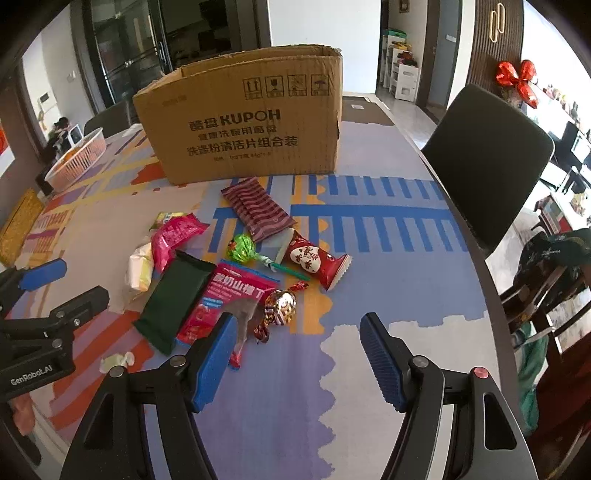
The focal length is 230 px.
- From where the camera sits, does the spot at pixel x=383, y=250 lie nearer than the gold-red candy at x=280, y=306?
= no
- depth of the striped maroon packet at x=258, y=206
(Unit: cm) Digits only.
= 23.4
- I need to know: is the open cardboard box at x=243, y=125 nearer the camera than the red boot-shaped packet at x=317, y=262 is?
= no
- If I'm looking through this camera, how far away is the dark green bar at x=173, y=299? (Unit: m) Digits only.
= 0.174
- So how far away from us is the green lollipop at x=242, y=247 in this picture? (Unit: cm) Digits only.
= 18.9
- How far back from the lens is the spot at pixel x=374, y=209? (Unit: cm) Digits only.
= 23.5
